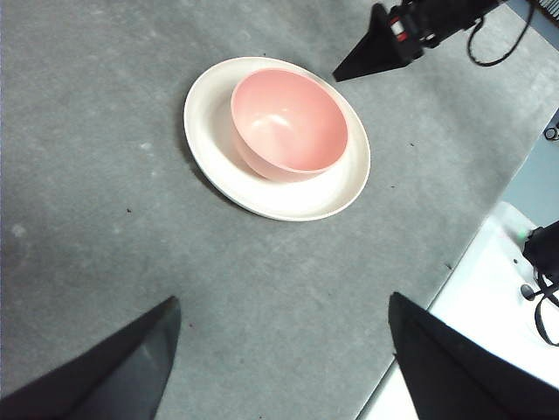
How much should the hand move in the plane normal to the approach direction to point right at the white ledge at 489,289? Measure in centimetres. Right: 22 centimetres, then down: 16 centimetres
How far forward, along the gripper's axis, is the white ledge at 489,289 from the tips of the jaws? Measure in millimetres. Approximately 276 millimetres
